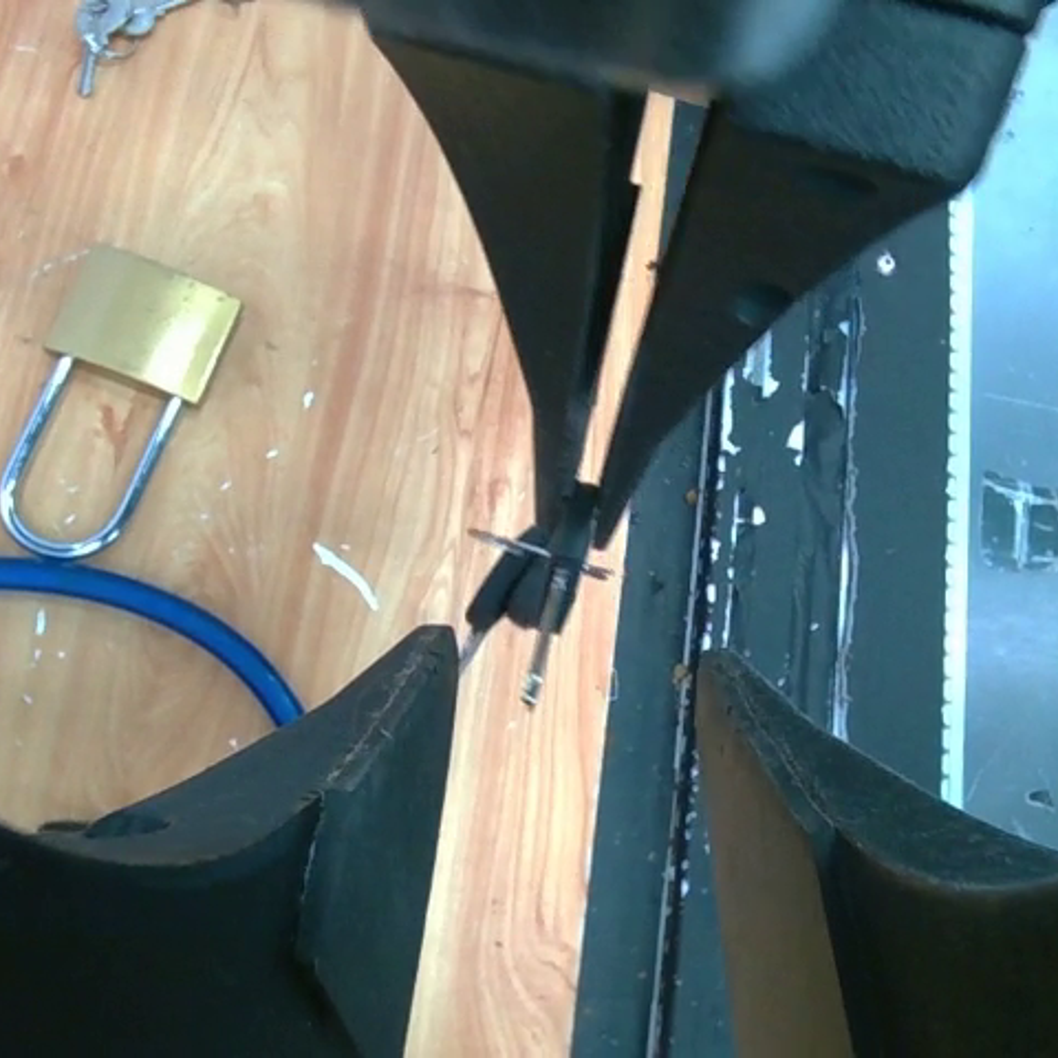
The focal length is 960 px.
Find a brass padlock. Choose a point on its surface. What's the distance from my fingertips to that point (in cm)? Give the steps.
Where the fingertips would meet: pixel (574, 658), depth ≈ 14.9 cm
Brass padlock: pixel (144, 325), depth ≈ 34.7 cm
Ahead = object depth − fingertip depth = 34.7 − 14.9 = 19.8 cm
Right of the fingertips ≈ -15.9 cm
Down from the fingertips ≈ -9.7 cm
Distance = √(ahead² + right² + down²) = √(19.8² + (-15.9)² + (-9.7)²) = 27.2 cm
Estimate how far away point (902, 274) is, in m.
0.469
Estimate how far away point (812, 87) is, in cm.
7.6
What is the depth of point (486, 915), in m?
0.355
